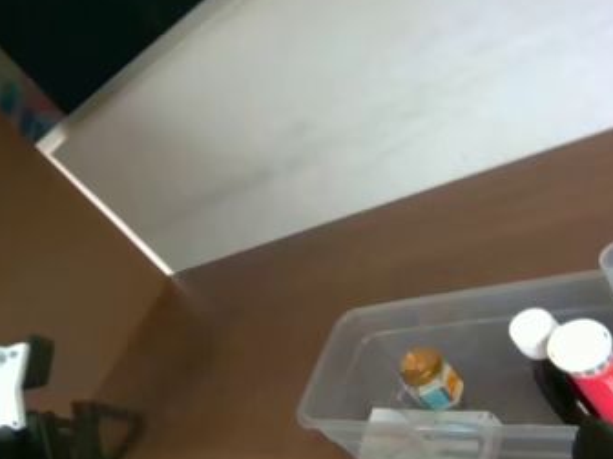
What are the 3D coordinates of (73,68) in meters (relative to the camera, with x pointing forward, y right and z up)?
(1.082, -0.440, 0.305)

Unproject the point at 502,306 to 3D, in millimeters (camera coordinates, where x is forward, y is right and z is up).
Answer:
(495, 156, -63)

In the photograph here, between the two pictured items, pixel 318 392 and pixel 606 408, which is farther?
pixel 318 392

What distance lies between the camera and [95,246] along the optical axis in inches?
45.56

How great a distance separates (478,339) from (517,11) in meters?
0.357

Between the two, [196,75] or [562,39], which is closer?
[562,39]

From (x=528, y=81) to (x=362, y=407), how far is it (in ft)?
1.363

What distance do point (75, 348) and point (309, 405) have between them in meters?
0.695

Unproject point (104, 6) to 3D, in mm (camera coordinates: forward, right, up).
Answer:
(980, -343, 380)

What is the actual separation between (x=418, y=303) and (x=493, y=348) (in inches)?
2.98

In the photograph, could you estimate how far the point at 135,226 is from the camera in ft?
3.884

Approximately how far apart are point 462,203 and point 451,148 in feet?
0.246

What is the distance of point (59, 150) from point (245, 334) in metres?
0.545

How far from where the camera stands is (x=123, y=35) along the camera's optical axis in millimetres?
998

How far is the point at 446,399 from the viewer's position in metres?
0.541

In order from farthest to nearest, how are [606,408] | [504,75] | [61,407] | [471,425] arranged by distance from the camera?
[61,407], [504,75], [471,425], [606,408]

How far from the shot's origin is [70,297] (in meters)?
1.084

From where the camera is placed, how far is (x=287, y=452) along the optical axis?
2.106 ft

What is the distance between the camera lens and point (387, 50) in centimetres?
73.8

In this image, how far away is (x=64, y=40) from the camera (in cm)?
105.3

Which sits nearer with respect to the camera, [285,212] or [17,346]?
[17,346]

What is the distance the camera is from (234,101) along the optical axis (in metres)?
0.873

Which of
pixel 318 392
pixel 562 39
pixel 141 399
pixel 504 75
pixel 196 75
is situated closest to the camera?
pixel 318 392
